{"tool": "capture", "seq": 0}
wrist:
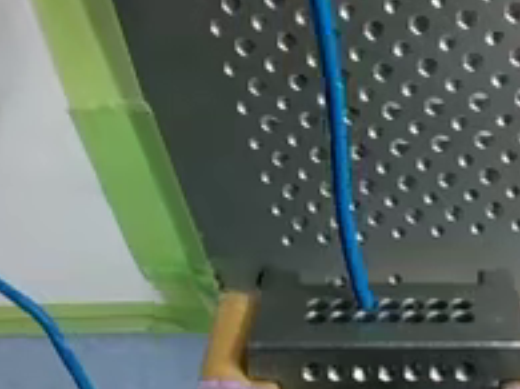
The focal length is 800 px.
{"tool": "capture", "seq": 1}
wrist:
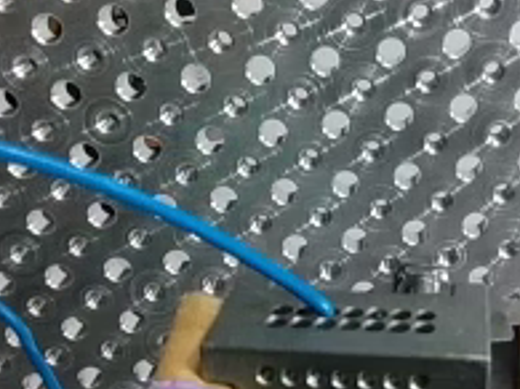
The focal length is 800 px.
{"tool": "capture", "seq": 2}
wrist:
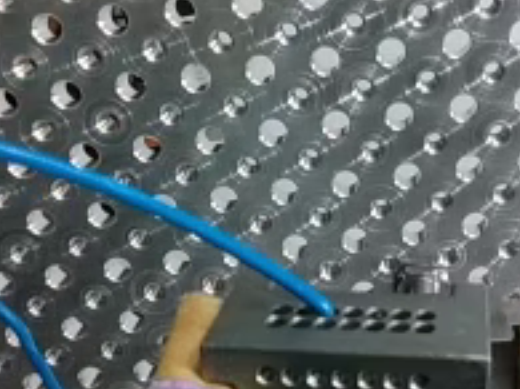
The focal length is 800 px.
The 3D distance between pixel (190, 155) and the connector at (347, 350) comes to 16.4 centimetres.
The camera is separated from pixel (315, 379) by 11.0 centimetres.
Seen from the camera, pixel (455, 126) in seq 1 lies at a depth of 25.2 centimetres.
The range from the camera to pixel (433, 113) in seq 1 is 25.1 centimetres.
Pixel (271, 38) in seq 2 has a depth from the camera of 24.9 centimetres.
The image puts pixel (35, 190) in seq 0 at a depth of 45.2 centimetres.
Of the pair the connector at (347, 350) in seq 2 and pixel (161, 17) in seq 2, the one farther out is pixel (161, 17) in seq 2.
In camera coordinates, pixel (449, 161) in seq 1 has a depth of 25.6 centimetres.
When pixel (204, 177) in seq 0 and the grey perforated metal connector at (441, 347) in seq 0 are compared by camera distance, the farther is pixel (204, 177) in seq 0.
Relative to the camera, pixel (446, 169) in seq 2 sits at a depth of 25.7 centimetres.
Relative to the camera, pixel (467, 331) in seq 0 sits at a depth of 10.7 centimetres.
